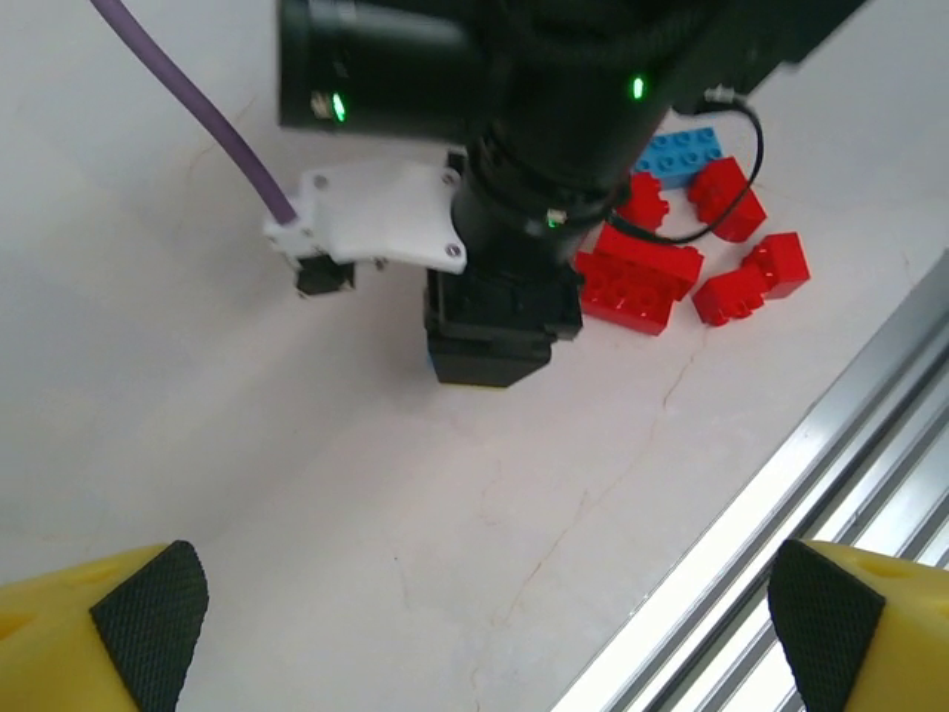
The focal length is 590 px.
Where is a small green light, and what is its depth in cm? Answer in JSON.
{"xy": [337, 100], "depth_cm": 15.2}
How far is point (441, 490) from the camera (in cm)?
34.1
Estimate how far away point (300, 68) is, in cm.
14.4
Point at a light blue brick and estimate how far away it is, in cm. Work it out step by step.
Position in the image: (673, 156)
Edges: (673, 134), (682, 187)
Size in pixels = √((682 - 673)² + (187 - 134)²) = 54 px
Physical size ≈ 3.5 cm
Distance from the camera = focal length · physical size / size in pixels = 590 · 3.5 / 54 = 38.2 cm
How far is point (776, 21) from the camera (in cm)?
12.0
